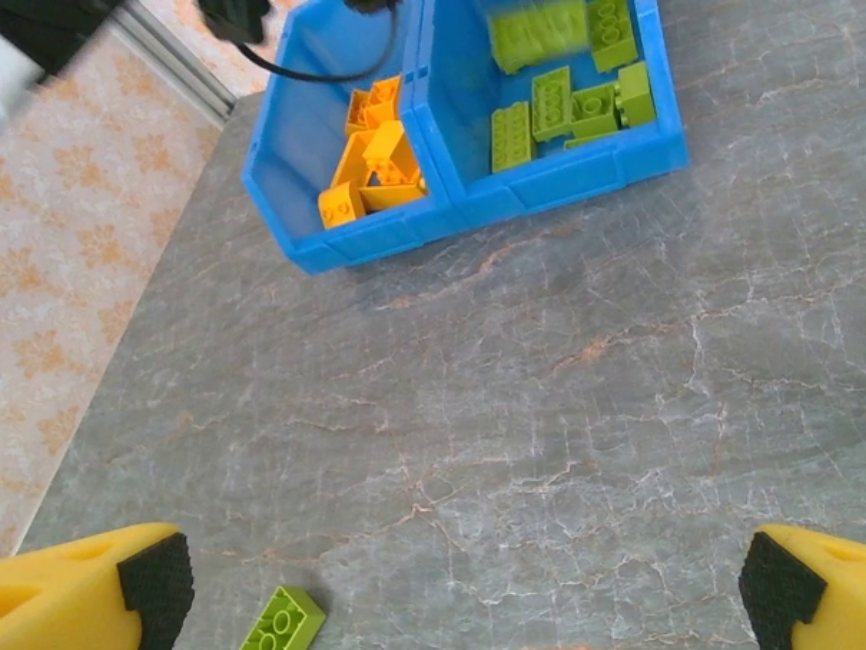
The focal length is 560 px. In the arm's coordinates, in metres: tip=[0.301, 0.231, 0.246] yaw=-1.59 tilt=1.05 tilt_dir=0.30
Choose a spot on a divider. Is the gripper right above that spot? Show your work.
Divider: pixel (431, 108)
Going straight down, the gripper lands at: (690, 615)
Offset right in the image ~ -0.085 m
Offset up in the image ~ 0.288 m
Image right, in the arm's axes = (cos(yaw), sin(yaw)) = (cos(-1.59), sin(-1.59)) = (-0.019, -1.000)
Image up, in the arm's axes = (-sin(yaw), cos(yaw)) = (1.000, -0.019)
Move = offset right * image right + offset up * image up = -0.085 * (-0.019, -1.000) + 0.288 * (1.000, -0.019) = (0.290, 0.080) m
Goal = tip + move = (0.301, 0.231) + (0.290, 0.080) = (0.591, 0.311) m
Length of the move = sqrt(0.290**2 + 0.080**2) = 0.301 m
Lined up (within 0.02 m)? 0.301 >= 0.02, so no
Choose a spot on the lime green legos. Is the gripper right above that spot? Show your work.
Lime green legos: pixel (580, 102)
Going straight down, the gripper lands at: (690, 615)
Offset right in the image ~ -0.008 m
Offset up in the image ~ 0.346 m
Image right, in the arm's axes = (cos(yaw), sin(yaw)) = (cos(-1.59), sin(-1.59)) = (-0.019, -1.000)
Image up, in the arm's axes = (-sin(yaw), cos(yaw)) = (1.000, -0.019)
Move = offset right * image right + offset up * image up = -0.008 * (-0.019, -1.000) + 0.346 * (1.000, -0.019) = (0.346, 0.001) m
Goal = tip + move = (0.301, 0.231) + (0.346, 0.001) = (0.647, 0.232) m
Length of the move = sqrt(0.346**2 + 0.001**2) = 0.346 m
Lined up (within 0.02 m)? 0.346 >= 0.02, so no
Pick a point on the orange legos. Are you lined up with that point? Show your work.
Orange legos: pixel (370, 162)
Going straight down, the gripper lands at: (690, 615)
Offset right in the image ~ -0.180 m
Offset up in the image ~ 0.341 m
Image right, in the arm's axes = (cos(yaw), sin(yaw)) = (cos(-1.59), sin(-1.59)) = (-0.019, -1.000)
Image up, in the arm's axes = (-sin(yaw), cos(yaw)) = (1.000, -0.019)
Move = offset right * image right + offset up * image up = -0.180 * (-0.019, -1.000) + 0.341 * (1.000, -0.019) = (0.344, 0.174) m
Goal = tip + move = (0.301, 0.231) + (0.344, 0.174) = (0.645, 0.405) m
Length of the move = sqrt(0.344**2 + 0.174**2) = 0.386 m
Lined up (within 0.02 m)? 0.386 >= 0.02, so no
